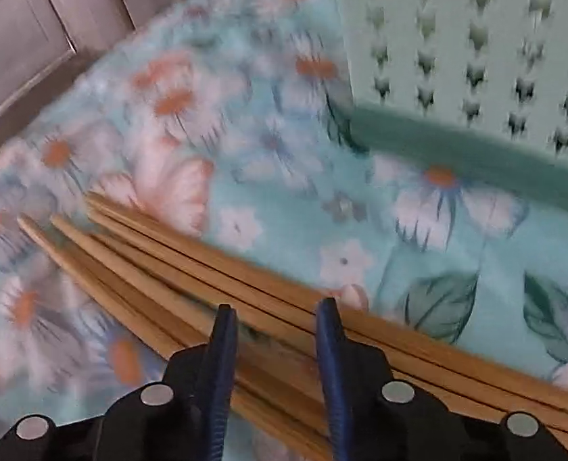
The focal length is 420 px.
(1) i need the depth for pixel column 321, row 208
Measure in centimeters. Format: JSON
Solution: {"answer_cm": 15.6}
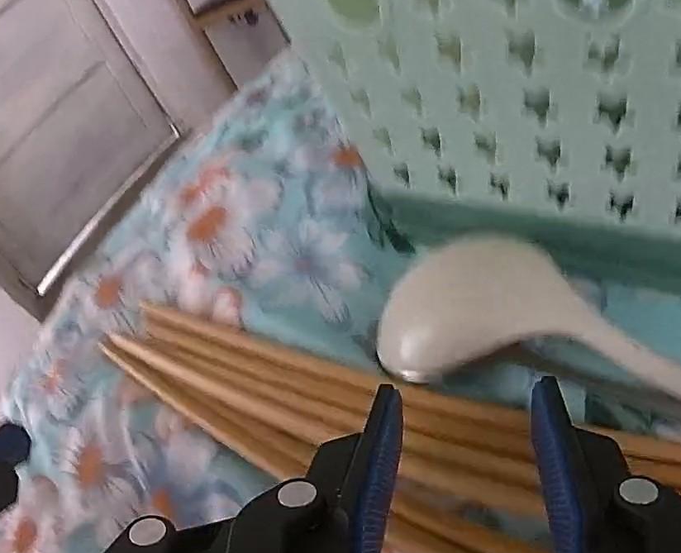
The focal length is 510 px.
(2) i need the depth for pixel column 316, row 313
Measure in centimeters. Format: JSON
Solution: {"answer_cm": 18.3}
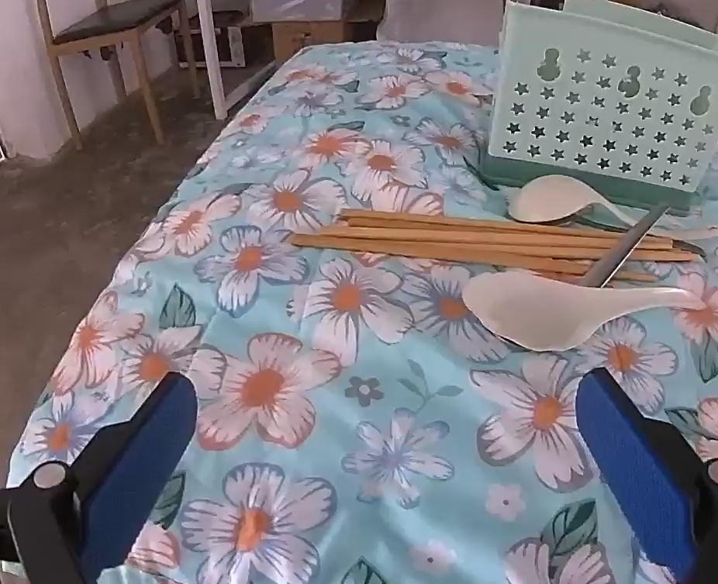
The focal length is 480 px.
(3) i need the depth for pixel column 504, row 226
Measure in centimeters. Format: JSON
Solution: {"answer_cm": 29.6}
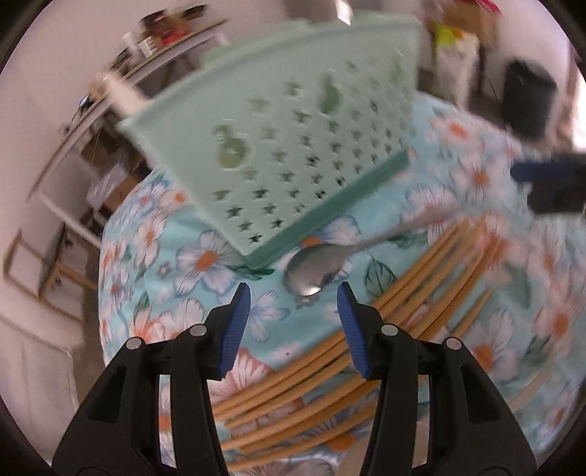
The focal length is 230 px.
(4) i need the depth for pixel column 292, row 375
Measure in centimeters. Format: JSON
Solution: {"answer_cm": 11.5}
